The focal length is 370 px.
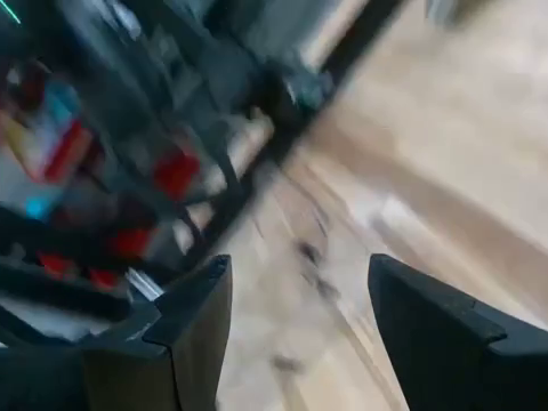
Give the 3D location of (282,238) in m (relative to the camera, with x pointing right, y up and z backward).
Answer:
(0.012, -0.047, -0.541)

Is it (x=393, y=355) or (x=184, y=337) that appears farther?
(x=393, y=355)

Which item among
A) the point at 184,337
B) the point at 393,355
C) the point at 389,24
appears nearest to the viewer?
the point at 184,337

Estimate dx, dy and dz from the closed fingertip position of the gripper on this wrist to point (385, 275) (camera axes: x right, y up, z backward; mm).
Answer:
(18, 1, 16)

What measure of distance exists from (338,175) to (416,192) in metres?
0.125

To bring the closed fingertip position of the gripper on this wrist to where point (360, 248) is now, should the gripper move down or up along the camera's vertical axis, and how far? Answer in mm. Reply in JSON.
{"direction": "down", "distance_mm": 31}

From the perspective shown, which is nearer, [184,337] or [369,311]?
[184,337]

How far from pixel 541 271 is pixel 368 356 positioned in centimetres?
17.1

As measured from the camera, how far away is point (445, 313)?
0.228 ft

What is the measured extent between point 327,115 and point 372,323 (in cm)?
32.6

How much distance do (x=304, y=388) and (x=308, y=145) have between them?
343 mm

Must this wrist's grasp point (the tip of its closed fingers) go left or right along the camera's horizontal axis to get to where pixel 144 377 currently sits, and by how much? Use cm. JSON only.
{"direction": "left", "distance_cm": 2.6}

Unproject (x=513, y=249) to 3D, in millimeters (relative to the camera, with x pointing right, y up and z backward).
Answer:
(200, -37, -310)

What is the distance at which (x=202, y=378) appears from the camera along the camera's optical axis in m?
0.074

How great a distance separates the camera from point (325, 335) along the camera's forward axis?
41.6cm

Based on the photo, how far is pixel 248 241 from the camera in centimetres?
60.2

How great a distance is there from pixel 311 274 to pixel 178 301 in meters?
0.408

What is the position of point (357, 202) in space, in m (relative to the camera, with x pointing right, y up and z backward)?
(0.103, 0.004, -0.459)

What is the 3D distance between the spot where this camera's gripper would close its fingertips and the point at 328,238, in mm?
371

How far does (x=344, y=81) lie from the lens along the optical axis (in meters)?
0.577

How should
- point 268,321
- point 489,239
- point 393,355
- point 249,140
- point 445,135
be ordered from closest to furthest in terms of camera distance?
point 393,355, point 489,239, point 445,135, point 268,321, point 249,140

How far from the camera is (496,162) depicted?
35.0cm

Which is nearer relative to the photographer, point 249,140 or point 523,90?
point 523,90

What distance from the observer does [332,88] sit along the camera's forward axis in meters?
0.580

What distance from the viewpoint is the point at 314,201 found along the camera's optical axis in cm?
52.0

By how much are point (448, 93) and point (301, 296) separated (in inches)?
11.61

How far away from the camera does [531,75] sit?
0.358 metres
